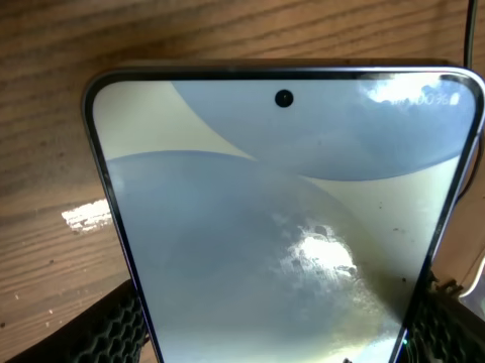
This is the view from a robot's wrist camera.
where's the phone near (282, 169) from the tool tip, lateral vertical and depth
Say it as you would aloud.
Right by zero centimetres; up by five centimetres; back by one centimetre

